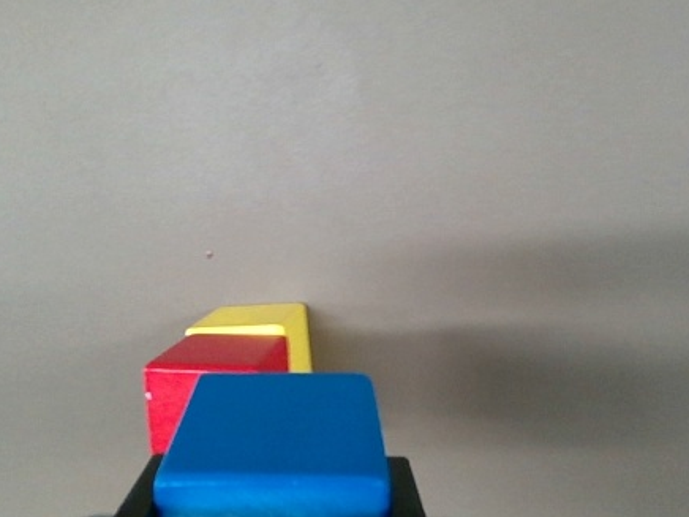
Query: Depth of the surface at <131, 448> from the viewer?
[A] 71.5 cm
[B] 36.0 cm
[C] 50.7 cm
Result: B
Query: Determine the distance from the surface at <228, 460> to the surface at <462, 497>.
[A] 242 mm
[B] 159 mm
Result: A
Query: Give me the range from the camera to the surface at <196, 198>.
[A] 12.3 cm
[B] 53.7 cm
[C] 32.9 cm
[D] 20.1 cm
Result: C
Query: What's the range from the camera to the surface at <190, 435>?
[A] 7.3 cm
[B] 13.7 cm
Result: B
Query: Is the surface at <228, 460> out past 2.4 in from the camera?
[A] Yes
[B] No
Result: A
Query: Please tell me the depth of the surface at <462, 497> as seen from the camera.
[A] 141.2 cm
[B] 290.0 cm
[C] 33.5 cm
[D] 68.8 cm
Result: C
